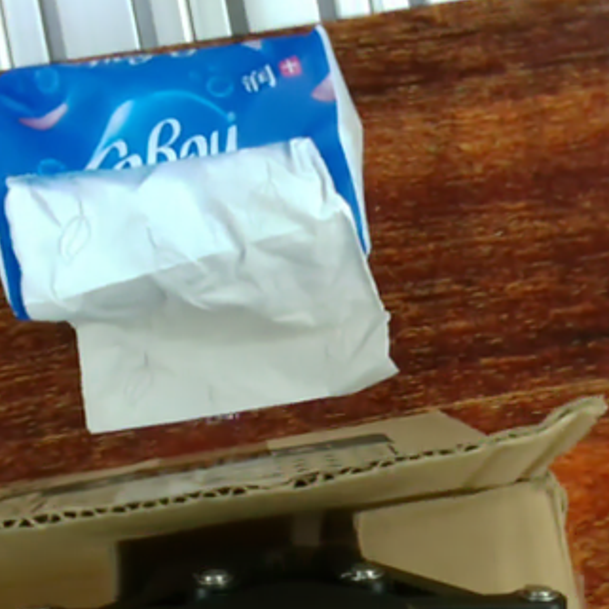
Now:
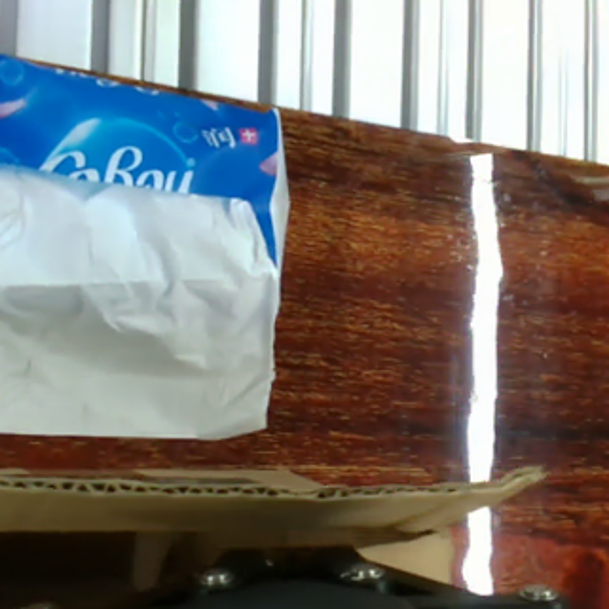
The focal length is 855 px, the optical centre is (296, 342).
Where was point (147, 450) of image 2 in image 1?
[282, 418]
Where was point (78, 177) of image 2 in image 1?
[123, 166]
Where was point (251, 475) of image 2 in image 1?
[387, 427]
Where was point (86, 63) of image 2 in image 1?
[133, 41]
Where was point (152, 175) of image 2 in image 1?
[194, 142]
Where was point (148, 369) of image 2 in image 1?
[261, 336]
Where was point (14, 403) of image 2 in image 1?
[142, 397]
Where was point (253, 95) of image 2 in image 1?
[314, 14]
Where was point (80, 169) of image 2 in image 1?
[123, 158]
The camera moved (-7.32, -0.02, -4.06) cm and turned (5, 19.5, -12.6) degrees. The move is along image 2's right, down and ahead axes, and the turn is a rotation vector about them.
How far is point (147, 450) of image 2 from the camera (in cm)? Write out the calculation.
Match in image 1: (282, 418)
Lens distortion: small
With the camera's turn undone = (282, 418) rotated by (-5, -19.5, 12.6) degrees = (-49, 463)
Parallax in x = -49 - 147 = -196 px
Pixels from centre = -49 - 296 = -345 px
Depth = (focal length · move right - pixels from centre · move ahead) / parallax = (855 · (-7.32) - (-345) · (-4.06)) / (-196) = (-6258.6 - 1400.7) / (-196) = -7659.3 / (-196) = 39.1 cm
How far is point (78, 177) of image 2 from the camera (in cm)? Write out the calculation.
Match in image 1: (123, 166)
Lens distortion: small
With the camera's turn undone = (123, 166) rotated by (-5, -19.5, 12.6) degrees = (-165, 153)
Parallax in x = -165 - 78 = -243 px
Pixels from centre = -165 - 296 = -461 px
Depth = (focal length · move right - pixels from centre · move ahead) / parallax = (855 · (-7.32) - (-461) · (-4.06)) / (-243) = (-6258.6 - 1871.66) / (-243) = -8130.26 / (-243) = 33.5 cm
